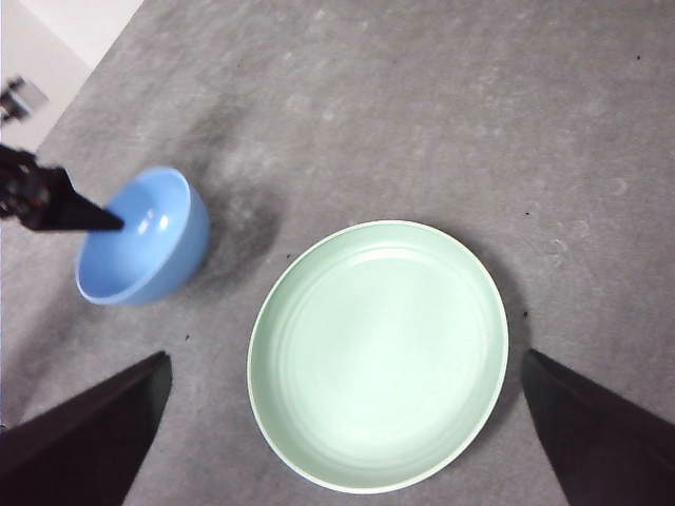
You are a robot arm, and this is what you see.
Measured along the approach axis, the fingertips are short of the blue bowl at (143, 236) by 14 inches.
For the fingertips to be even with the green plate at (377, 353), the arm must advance 8 inches.
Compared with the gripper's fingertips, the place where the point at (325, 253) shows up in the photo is higher.
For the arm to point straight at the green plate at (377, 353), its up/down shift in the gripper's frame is 5 inches down.
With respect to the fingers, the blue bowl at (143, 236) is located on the left.
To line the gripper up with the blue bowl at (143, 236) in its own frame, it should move 8 inches left and 4 inches down.
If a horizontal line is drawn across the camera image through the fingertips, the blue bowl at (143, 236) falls above it.
